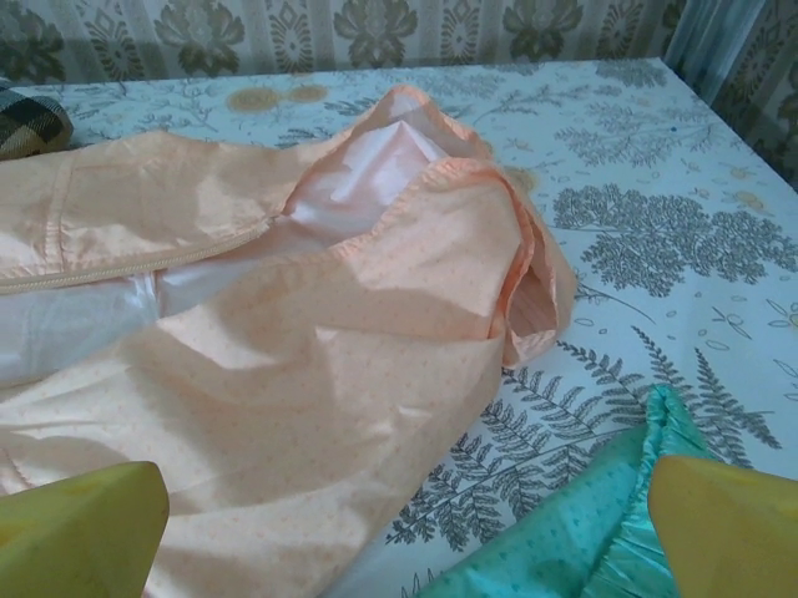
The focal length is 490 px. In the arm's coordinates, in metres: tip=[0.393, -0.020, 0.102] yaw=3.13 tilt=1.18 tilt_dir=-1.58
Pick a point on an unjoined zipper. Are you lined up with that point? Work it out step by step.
Unjoined zipper: pixel (54, 280)
Where the gripper would land if lowered straight down: (407, 589)
Offset right in the image ≈ -0.151 m
Offset up in the image ≈ 0.111 m
Image right, in the arm's axes = (cos(yaw), sin(yaw)) = (cos(3.13), sin(3.13)) = (-1.000, 0.012)
Image up, in the arm's axes = (-sin(yaw), cos(yaw)) = (-0.012, -1.000)
Move = offset right * image right + offset up * image up = -0.151 * (-1.000, 0.012) + 0.111 * (-0.012, -1.000) = (0.150, -0.113) m
Target = tip + move = (0.393, -0.020) + (0.150, -0.113) = (0.543, -0.133) m
Length of the move = sqrt(0.150^2 + (-0.113)^2) = 0.188 m
Lined up (within 0.02 m)? 0.188 >= 0.02, so no
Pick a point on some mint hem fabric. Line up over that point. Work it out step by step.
Mint hem fabric: pixel (589, 545)
Where the gripper would land if lowered straight down: (407, 589)
Offset right in the image ≈ 0.061 m
Offset up in the image ≈ 0.011 m
Image right, in the arm's axes = (cos(yaw), sin(yaw)) = (cos(3.13), sin(3.13)) = (-1.000, 0.012)
Image up, in the arm's axes = (-sin(yaw), cos(yaw)) = (-0.012, -1.000)
Move = offset right * image right + offset up * image up = 0.061 * (-1.000, 0.012) + 0.011 * (-0.012, -1.000) = (-0.061, -0.010) m
Target = tip + move = (0.393, -0.020) + (-0.061, -0.010) = (0.332, -0.030) m
Length of the move = sqrt((-0.061)^2 + (-0.010)^2) = 0.062 m
Lined up to begin with (within 0.02 m)? 0.062 >= 0.02, so no
